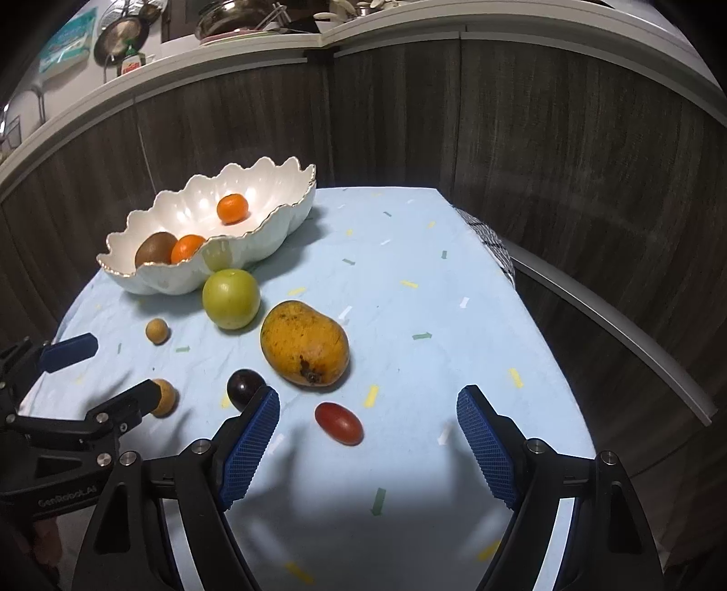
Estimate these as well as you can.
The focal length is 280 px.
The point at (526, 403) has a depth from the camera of 5.8 inches.
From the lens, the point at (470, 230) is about 11.3 inches away.
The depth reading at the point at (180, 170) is 17.0 inches.
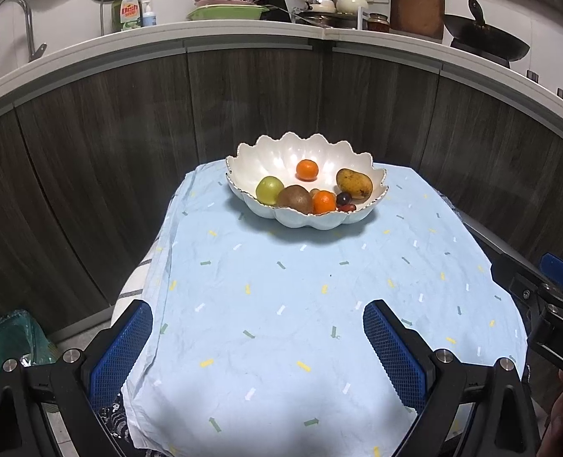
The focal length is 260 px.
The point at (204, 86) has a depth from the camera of 20.4 inches.
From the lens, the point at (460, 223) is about 16.7 inches away.
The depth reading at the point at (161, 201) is 24.0 inches.
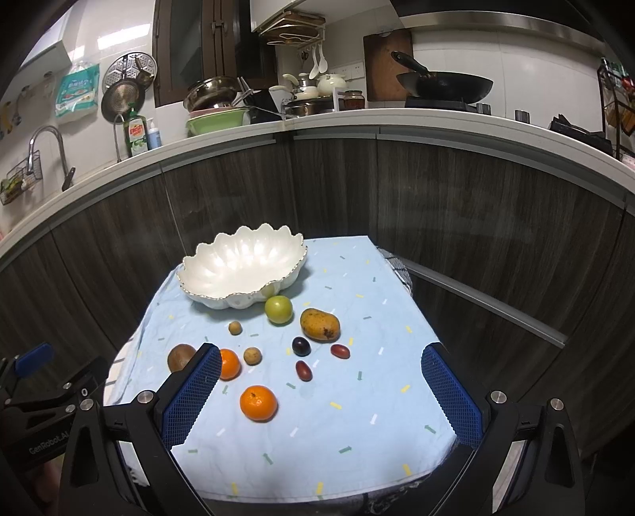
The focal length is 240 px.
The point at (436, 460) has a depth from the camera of 7.4 inches.
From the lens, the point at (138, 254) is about 22.6 inches away.
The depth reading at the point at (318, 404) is 11.0 inches.
